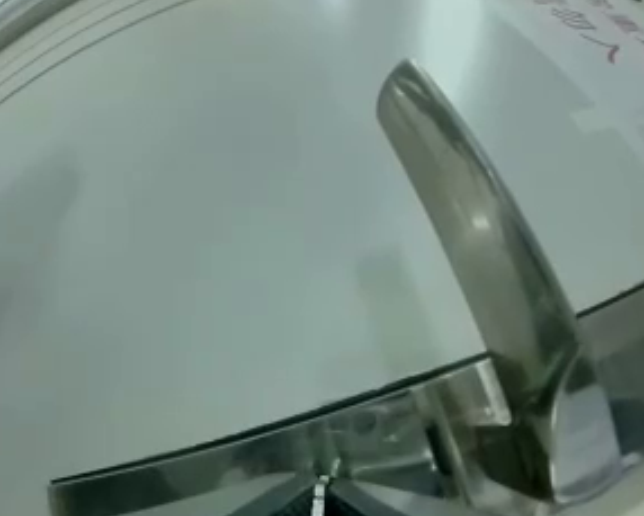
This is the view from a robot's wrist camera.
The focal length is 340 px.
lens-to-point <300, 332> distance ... 5.6 in.
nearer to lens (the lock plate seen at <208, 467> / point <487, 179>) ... Point <487, 179>.
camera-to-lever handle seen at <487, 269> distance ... 3.1 in.
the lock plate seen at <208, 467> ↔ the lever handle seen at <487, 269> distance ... 4.9 in.
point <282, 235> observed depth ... 6.6 in.
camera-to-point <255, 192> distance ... 7.2 in.
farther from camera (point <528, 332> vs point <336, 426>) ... Point <336, 426>.
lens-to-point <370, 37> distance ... 9.5 in.
